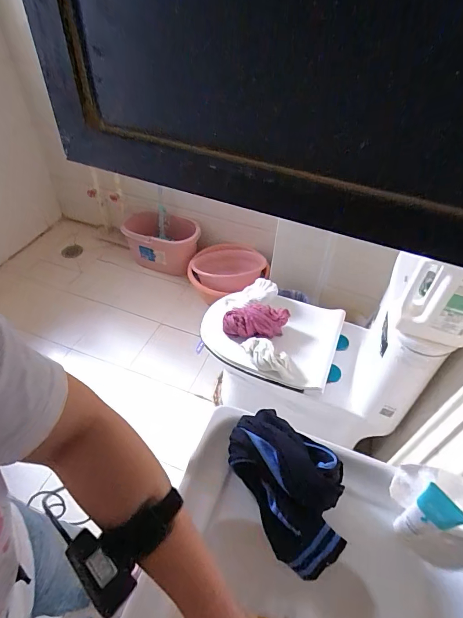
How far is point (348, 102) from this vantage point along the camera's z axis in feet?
0.553

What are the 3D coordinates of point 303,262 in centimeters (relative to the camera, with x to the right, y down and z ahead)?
(37.3, -24.1, 191.6)

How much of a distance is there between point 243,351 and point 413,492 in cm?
67.2

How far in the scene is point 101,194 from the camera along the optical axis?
223.3 cm

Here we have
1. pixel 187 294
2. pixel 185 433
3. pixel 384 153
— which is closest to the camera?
pixel 384 153

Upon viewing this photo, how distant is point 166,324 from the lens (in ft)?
6.302

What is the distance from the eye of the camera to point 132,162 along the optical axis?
404 millimetres

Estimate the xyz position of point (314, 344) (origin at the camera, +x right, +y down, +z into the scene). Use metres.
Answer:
(0.285, 0.122, 1.268)

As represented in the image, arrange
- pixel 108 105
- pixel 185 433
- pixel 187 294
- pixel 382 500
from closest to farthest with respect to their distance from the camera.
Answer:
pixel 108 105 → pixel 382 500 → pixel 185 433 → pixel 187 294

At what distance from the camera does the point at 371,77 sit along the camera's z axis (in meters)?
0.135

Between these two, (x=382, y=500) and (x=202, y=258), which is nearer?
(x=382, y=500)

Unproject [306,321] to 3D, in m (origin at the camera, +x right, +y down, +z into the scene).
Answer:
(0.267, 0.044, 1.317)

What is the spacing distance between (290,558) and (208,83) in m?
0.642

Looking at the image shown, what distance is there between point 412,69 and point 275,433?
0.557 m

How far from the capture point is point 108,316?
79.71 inches

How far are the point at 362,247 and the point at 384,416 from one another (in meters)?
0.826

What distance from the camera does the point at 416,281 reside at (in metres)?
0.759

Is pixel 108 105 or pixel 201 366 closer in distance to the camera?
pixel 108 105

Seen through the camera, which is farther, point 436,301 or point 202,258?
point 202,258

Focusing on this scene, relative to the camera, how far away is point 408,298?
2.645ft

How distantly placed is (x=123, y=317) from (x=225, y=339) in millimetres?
935

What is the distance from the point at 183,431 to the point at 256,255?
1.023 meters

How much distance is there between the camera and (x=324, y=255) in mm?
1808
